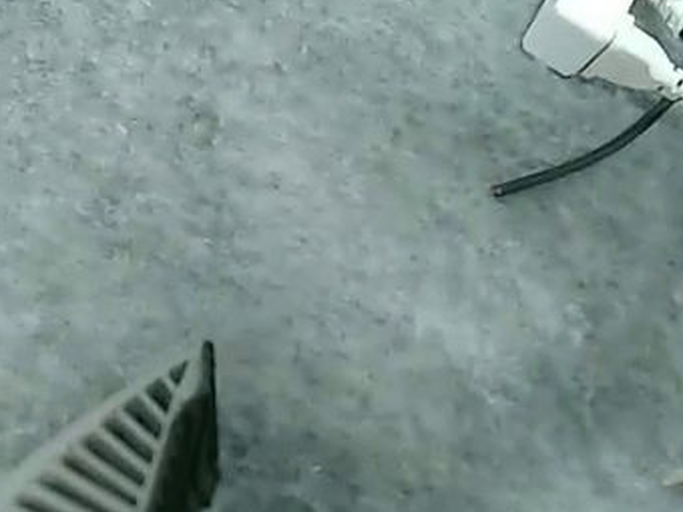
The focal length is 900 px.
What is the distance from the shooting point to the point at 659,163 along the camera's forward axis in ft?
0.984

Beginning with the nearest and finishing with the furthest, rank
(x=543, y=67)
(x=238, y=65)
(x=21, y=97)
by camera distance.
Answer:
(x=21, y=97) → (x=238, y=65) → (x=543, y=67)

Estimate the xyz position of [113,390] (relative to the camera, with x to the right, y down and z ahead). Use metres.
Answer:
(-0.047, 0.028, 0.185)

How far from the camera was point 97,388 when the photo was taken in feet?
0.603

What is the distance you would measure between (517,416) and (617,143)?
10.7cm

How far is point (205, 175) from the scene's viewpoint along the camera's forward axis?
0.220 meters

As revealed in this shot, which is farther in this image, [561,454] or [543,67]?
[543,67]

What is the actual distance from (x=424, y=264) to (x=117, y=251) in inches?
3.17

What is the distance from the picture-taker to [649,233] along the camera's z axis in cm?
28.1

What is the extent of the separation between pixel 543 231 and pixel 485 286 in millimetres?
31

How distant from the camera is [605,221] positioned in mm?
275

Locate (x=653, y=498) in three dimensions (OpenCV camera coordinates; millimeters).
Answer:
(78, 61, 233)

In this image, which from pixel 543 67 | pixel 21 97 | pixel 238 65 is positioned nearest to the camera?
pixel 21 97

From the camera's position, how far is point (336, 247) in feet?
0.744

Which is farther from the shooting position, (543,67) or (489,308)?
(543,67)

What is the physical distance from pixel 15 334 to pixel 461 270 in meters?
0.115

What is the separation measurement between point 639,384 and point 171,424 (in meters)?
0.175

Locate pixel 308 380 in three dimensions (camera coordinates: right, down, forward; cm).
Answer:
(-0.8, 2.8, 20.6)

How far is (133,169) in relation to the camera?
0.212 meters

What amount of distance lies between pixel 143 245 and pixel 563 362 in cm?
11.4

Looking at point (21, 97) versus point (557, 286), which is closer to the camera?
point (21, 97)

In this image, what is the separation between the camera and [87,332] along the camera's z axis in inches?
7.41

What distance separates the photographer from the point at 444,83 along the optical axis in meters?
0.275
